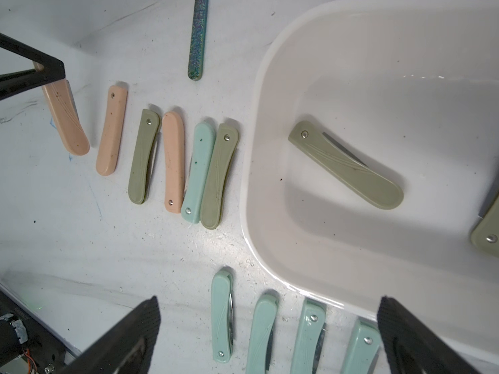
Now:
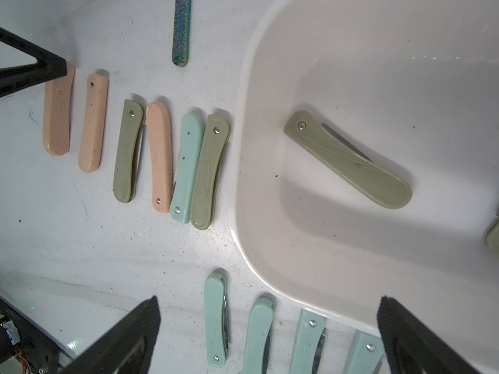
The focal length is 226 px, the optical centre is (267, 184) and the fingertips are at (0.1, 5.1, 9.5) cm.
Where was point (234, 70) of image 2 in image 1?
[244, 84]
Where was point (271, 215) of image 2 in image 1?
[276, 215]
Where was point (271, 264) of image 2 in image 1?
[279, 259]
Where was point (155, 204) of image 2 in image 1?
[167, 205]
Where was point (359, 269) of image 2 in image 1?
[359, 266]
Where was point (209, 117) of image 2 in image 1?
[220, 126]
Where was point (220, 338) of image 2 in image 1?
[225, 334]
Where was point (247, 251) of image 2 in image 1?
[256, 247]
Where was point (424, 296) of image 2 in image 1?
[417, 289]
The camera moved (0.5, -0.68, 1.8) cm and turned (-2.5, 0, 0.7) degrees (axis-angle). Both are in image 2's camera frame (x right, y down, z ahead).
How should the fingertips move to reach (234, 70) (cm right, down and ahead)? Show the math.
In image 1: (244, 84)
Lens distortion: small
Corrected for the turn = (244, 84) rotated by (2.5, 0, -0.7) degrees = (242, 72)
Shift in x = 242 − 234 = 8 px, too small to triangulate
Depth ≈ 19.3 cm
Right of the camera ≈ -2.9 cm
Down from the camera ≈ -9.0 cm
Offset = (right, down, depth) − fingertips = (-2.9, -9.0, 19.3) − (0.1, 5.1, 9.5) = (-3.0, -14.1, 9.8) cm
Between the fingers? no
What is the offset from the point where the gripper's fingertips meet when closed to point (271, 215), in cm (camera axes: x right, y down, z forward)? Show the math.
In image 1: (276, 215)
Lens distortion: small
Corrected for the turn = (276, 215) rotated by (2.5, 0, -0.7) degrees = (276, 205)
Shift in y = 205 − 215 = -10 px
Pixels from centre = 205 − 184 = 21 px
Depth = (focal length × move down − pixels from centre × move ahead) ÷ shift = (226 × (-0.68) − 21 × 1.8) ÷ (-10) = (-153.68 − 37.8) ÷ (-10) = -191.48 ÷ (-10) = 19.1 cm
Right of the camera = (x − centre x) × depth ÷ focal length = (271 − 267) × 19.1 ÷ 226 = 0.3 cm
Down from the camera = (y − centre y) × depth ÷ focal length = (215 − 184) × 19.1 ÷ 226 = 2.6 cm
Offset = (right, down, depth) − fingertips = (0.3, 2.6, 19.1) − (0.1, 5.1, 9.5) = (0.2, -2.5, 9.6) cm
Between the fingers? no
